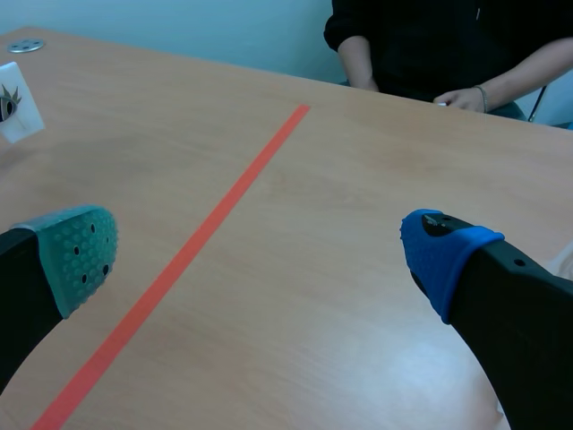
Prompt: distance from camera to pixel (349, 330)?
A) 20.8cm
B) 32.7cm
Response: B

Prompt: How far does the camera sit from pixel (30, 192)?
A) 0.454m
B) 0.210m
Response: A

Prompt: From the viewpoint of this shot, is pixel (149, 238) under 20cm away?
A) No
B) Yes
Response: A

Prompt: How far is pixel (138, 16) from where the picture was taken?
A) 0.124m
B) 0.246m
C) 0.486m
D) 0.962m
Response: D

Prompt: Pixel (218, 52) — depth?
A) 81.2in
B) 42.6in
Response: B

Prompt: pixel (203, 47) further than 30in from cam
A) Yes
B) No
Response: A

